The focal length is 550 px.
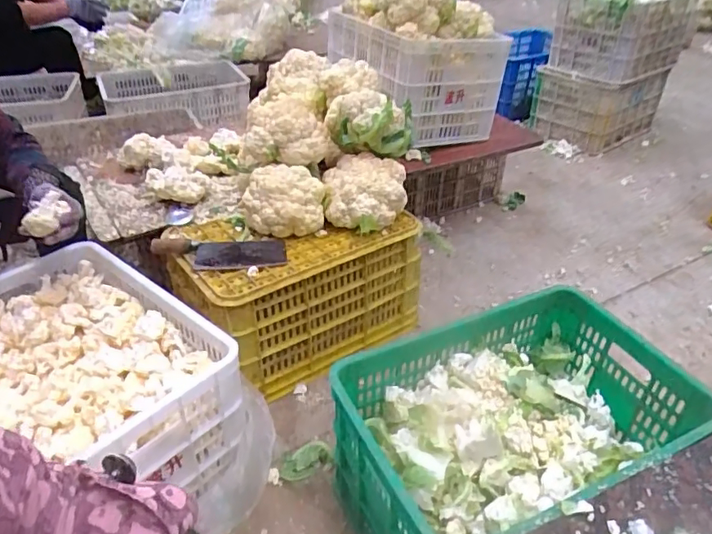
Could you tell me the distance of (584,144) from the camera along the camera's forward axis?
236.8 centimetres

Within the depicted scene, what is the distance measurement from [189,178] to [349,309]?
1.573 ft

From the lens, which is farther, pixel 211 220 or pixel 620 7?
pixel 620 7

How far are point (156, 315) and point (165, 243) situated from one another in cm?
19.9

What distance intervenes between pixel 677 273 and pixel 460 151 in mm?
749

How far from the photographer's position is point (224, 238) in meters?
1.197

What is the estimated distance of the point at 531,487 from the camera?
33.40 inches

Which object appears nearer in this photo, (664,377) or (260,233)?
(664,377)

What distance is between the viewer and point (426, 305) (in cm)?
150.4

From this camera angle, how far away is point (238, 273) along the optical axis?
1067mm

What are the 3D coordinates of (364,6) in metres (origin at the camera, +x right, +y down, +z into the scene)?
(0.028, -0.837, 1.766)

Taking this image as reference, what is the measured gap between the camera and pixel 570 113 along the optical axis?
7.792 ft

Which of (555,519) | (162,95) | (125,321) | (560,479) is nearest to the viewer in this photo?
(555,519)

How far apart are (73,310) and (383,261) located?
2.040 ft

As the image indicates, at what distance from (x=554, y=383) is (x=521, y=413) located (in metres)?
0.157

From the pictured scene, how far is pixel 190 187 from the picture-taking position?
127.1 centimetres

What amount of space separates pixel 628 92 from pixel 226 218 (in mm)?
1878

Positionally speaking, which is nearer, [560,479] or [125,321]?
[560,479]

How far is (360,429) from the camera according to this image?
0.802 metres

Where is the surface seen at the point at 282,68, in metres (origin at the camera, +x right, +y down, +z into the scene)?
(-0.192, -0.522, 1.446)

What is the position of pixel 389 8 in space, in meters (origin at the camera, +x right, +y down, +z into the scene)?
(0.088, -0.685, 1.460)

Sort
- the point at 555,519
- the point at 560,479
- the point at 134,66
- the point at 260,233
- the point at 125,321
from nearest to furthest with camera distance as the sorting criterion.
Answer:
the point at 555,519
the point at 560,479
the point at 125,321
the point at 260,233
the point at 134,66

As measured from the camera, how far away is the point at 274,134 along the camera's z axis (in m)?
1.170
